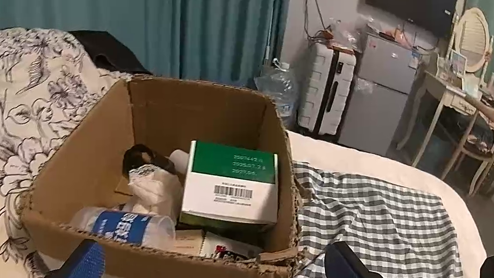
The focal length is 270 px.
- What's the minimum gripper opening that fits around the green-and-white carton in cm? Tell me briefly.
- Best guess: 8.7 cm.
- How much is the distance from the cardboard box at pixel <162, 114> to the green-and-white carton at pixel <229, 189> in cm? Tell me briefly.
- Just about 20.9 cm.
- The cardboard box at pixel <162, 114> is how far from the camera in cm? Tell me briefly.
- Close to 40.2 cm.
